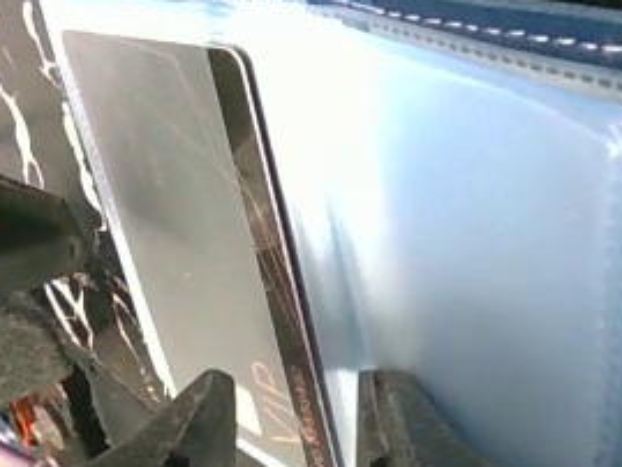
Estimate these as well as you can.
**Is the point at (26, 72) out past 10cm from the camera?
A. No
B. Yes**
B.

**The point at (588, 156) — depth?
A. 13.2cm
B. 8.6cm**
B.

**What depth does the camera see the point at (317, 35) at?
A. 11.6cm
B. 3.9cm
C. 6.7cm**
A.

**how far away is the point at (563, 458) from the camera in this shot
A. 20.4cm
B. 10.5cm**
B.

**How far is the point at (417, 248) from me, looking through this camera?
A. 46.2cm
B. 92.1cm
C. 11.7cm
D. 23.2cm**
C.

